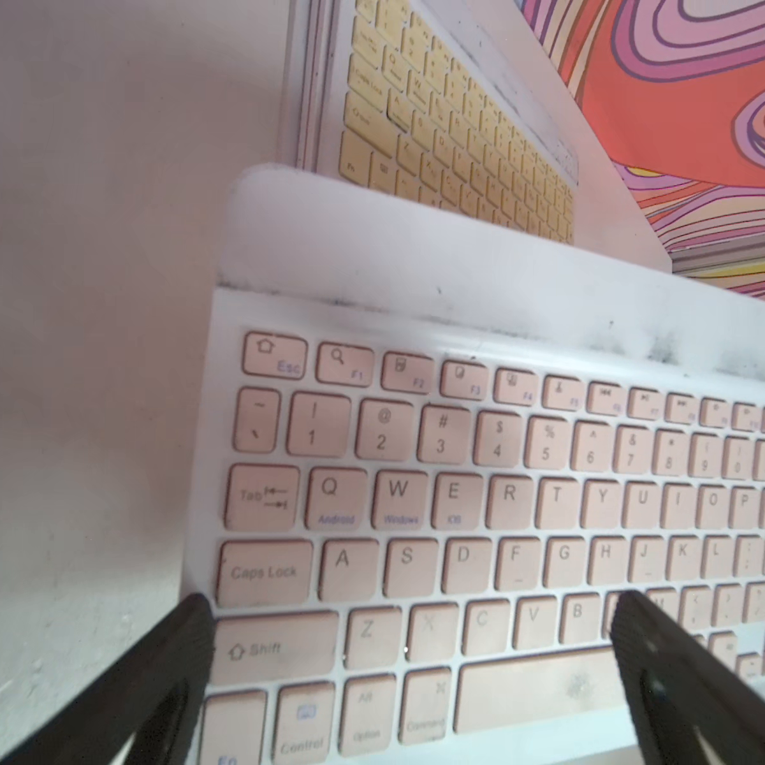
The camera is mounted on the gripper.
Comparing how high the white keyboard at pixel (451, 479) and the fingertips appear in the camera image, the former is higher.
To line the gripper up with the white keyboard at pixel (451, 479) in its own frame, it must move 1 centimeter up.
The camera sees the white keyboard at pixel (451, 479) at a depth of 12 centimeters.
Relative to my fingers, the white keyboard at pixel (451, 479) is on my right.
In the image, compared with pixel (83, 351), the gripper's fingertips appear lower.
